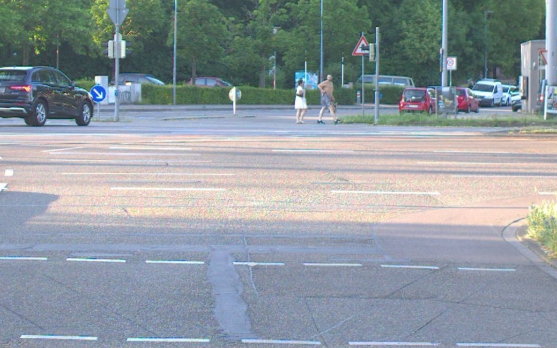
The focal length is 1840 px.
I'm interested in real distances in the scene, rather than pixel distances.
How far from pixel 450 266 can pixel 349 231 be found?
3.17 m

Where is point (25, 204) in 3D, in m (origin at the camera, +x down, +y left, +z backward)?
(0.37, 3.06, -22.21)

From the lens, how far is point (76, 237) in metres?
17.9

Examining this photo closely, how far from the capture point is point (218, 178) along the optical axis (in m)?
27.3

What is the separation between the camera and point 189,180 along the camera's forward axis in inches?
1043

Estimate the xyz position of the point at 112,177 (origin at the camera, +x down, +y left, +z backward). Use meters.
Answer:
(0.06, 2.45, -27.15)

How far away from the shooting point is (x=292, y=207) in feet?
75.8

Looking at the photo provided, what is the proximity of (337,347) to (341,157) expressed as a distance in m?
21.1

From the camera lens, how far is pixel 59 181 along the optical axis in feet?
85.7

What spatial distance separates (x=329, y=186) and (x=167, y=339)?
48.2ft

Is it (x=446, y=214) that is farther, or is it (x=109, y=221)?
(x=446, y=214)

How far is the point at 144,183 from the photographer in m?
26.2

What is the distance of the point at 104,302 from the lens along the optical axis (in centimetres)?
1324

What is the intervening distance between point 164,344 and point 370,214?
1055 centimetres

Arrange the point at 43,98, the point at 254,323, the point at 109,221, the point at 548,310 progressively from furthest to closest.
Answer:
the point at 43,98, the point at 109,221, the point at 548,310, the point at 254,323

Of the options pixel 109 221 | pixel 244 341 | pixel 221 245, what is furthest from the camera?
pixel 109 221

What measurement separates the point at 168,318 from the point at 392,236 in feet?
22.9

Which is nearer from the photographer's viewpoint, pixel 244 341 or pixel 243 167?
pixel 244 341

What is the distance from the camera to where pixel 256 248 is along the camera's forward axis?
17.3 metres

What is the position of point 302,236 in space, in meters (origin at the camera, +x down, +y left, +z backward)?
(0.63, -0.24, -18.62)

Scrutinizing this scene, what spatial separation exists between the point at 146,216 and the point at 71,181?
567cm

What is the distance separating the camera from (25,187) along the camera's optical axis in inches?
987

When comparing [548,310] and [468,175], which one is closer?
[548,310]
